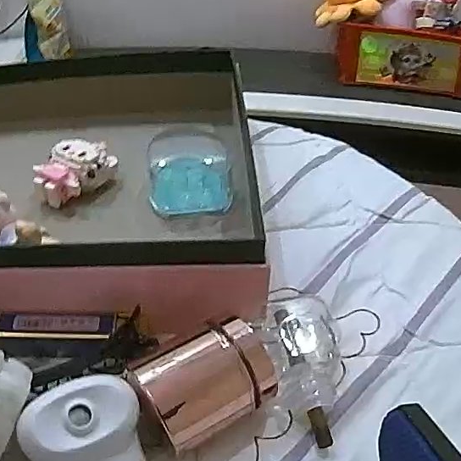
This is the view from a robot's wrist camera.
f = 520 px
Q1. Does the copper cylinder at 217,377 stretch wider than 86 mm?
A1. no

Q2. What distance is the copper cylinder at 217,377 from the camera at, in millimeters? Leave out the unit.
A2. 200

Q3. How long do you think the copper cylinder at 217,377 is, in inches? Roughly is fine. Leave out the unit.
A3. 2

